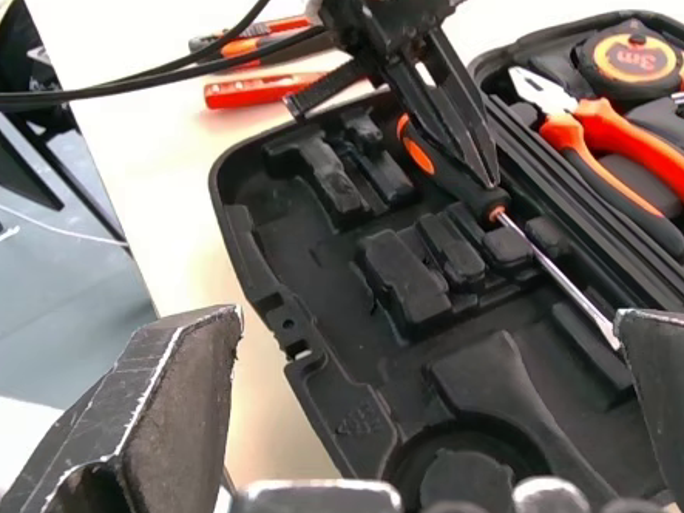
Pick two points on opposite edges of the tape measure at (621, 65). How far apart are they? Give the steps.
Actual size: about 5.7 cm
Edge pixels: (584, 76), (680, 49)
Apparent size = sqrt((680 - 584)^2 + (76 - 49)^2) = 100 px
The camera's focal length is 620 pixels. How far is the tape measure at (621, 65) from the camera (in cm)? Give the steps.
Depth = focal length * actual size / apparent size = 620 * 5.7 / 100 = 35.3 cm
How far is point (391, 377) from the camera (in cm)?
24.5
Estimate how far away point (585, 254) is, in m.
0.260
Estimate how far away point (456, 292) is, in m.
0.258
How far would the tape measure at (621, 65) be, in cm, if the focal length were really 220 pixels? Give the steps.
Depth = focal length * actual size / apparent size = 220 * 5.7 / 100 = 12.5 cm
